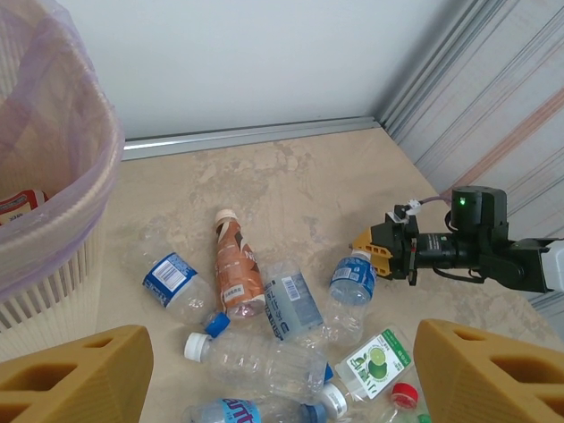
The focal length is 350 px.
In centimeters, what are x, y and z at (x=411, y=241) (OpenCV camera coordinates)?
(19.7, 4.5, 53.3)

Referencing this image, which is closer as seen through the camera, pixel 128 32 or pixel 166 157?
pixel 128 32

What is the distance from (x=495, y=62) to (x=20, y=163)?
0.848 m

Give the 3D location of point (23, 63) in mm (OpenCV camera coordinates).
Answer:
(-198, -114, 261)

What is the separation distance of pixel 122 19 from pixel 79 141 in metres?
0.327

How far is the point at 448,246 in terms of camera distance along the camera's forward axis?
0.513m

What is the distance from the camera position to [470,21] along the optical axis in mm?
739

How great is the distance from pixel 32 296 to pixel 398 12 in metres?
0.809

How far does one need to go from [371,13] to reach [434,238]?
1.548 feet

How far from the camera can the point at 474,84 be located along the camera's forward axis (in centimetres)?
76.6

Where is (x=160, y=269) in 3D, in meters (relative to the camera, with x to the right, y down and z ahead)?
(-0.144, 0.069, 0.411)

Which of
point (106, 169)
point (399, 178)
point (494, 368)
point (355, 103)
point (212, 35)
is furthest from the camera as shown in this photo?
point (355, 103)

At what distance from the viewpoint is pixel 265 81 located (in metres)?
0.702

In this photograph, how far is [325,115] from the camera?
0.904 metres

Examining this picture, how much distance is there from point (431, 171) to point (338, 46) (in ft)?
1.294

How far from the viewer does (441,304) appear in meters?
0.617

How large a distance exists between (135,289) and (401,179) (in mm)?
609

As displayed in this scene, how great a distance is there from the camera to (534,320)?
681mm

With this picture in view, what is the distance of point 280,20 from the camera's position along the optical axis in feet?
1.972

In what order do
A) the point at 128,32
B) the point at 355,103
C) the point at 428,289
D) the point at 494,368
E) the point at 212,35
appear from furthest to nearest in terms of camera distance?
the point at 355,103, the point at 428,289, the point at 212,35, the point at 128,32, the point at 494,368

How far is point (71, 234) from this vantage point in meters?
0.166

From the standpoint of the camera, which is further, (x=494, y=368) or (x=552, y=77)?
(x=552, y=77)
